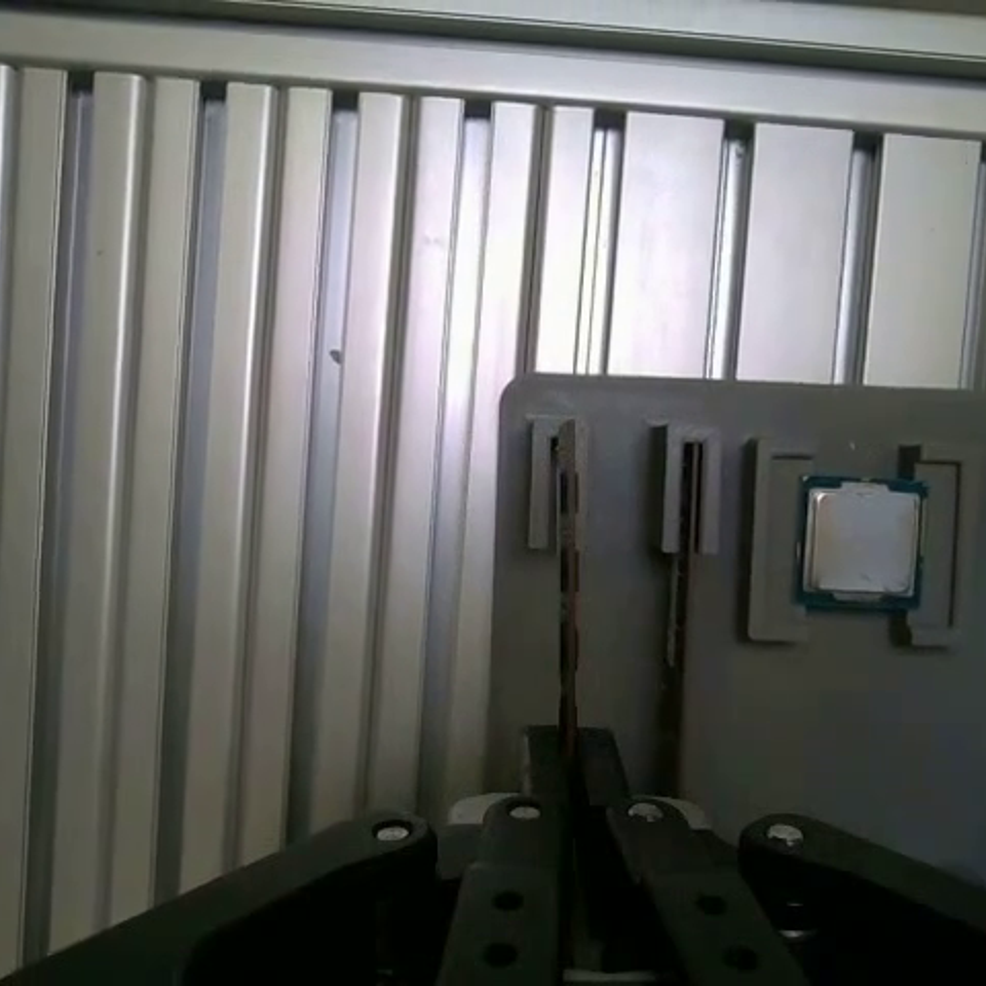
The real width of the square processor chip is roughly 3.4 cm.
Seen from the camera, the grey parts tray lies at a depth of 24.3 cm.
